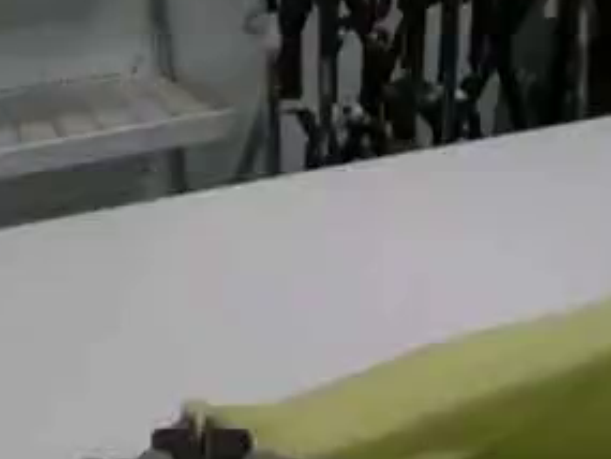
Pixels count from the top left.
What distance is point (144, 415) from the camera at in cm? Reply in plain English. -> The distance between the camera and point (144, 415) comes out to 30.4 cm.
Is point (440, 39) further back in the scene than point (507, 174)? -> Yes
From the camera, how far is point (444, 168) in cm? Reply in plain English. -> The range from the camera to point (444, 168) is 60.1 cm.
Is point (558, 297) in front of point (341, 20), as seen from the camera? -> Yes
